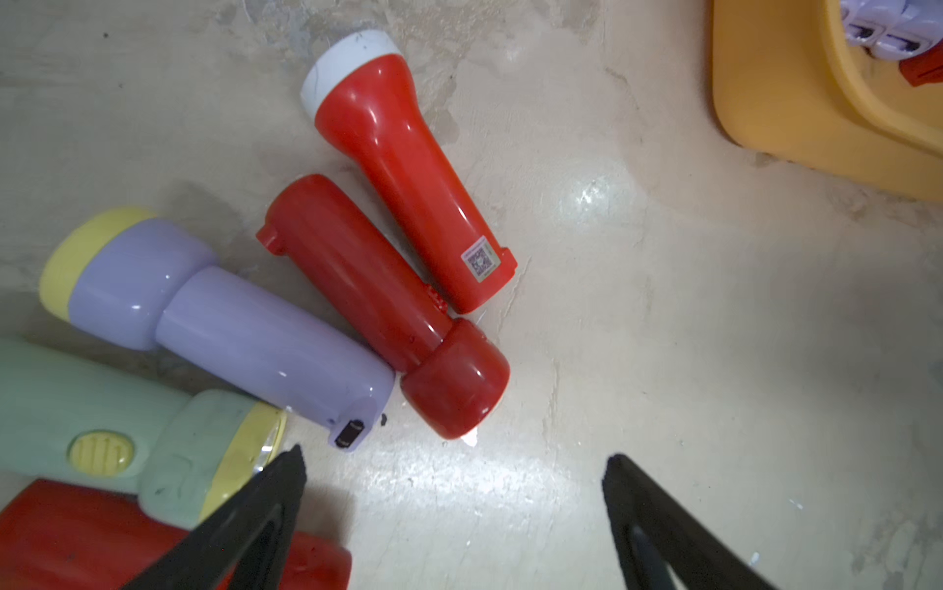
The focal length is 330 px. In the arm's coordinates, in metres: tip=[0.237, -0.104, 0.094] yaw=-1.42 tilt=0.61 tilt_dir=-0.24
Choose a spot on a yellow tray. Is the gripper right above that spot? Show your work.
Yellow tray: pixel (810, 103)
Going straight down, the gripper lands at: (431, 424)
Gap right in the image ≈ 0.198 m
Gap up in the image ≈ 0.146 m
Image right, in the arm's axes = (cos(yaw), sin(yaw)) = (cos(-1.42), sin(-1.42)) = (0.150, -0.989)
Image up, in the arm's axes = (-sin(yaw), cos(yaw)) = (0.989, 0.150)
Move = gap right × image right + gap up × image up = 0.198 × (0.150, -0.989) + 0.146 × (0.989, 0.150) = (0.174, -0.174) m
Goal = tip + move = (0.237, -0.104) + (0.174, -0.174) = (0.411, -0.278) m
Length of the move = √(0.174² + (-0.174)²) = 0.246 m
Lined up (within 0.02 m)? 0.246 ≥ 0.02, so no
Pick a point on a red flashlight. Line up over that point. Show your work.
Red flashlight: pixel (358, 91)
Going straight down, the gripper lands at: (431, 424)
Gap right in the image ≈ -0.032 m
Gap up in the image ≈ 0.125 m
Image right, in the arm's axes = (cos(yaw), sin(yaw)) = (cos(-1.42), sin(-1.42)) = (0.150, -0.989)
Image up, in the arm's axes = (-sin(yaw), cos(yaw)) = (0.989, 0.150)
Move = gap right × image right + gap up × image up = -0.032 × (0.150, -0.989) + 0.125 × (0.989, 0.150) = (0.119, 0.050) m
Goal = tip + move = (0.237, -0.104) + (0.119, 0.050) = (0.356, -0.054) m
Length of the move = √(0.119² + 0.050²) = 0.129 m
Lined up before moving (within 0.02 m)? 0.129 ≥ 0.02, so no
